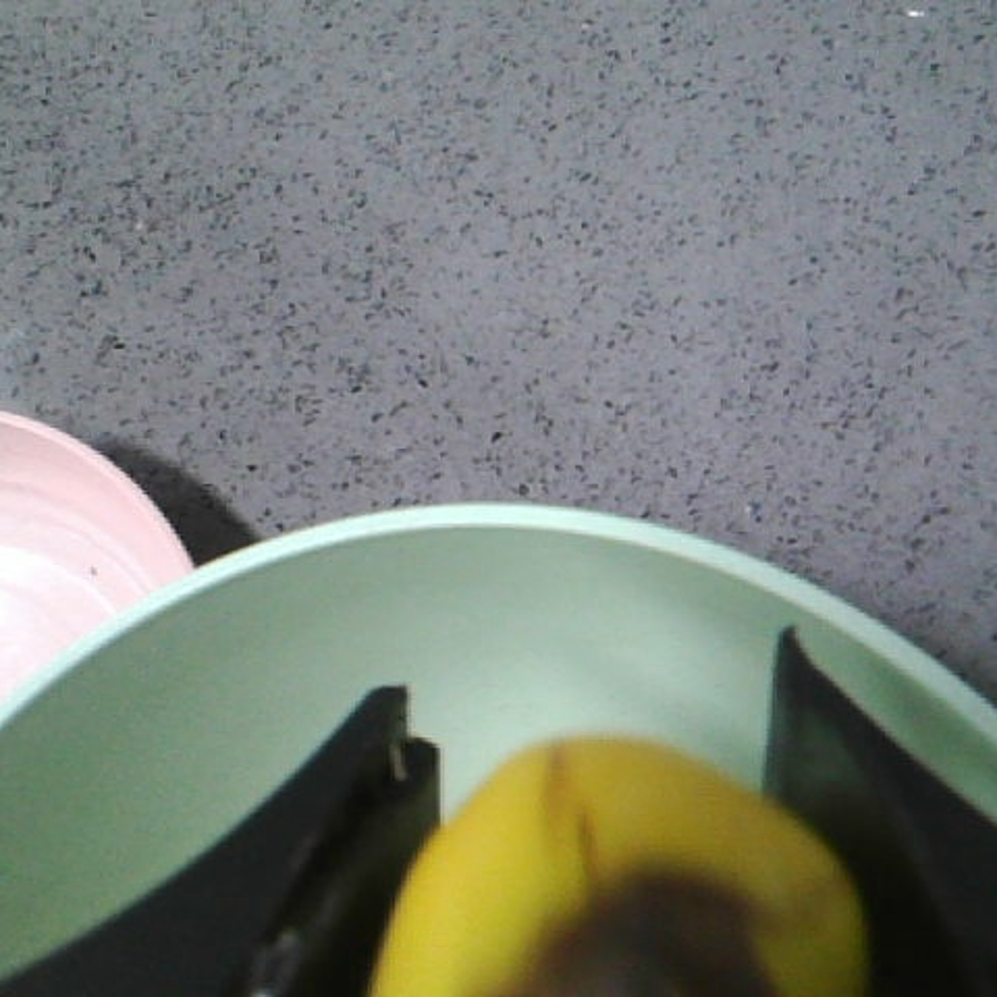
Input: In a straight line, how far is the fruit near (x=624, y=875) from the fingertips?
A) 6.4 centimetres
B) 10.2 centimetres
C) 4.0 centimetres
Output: C
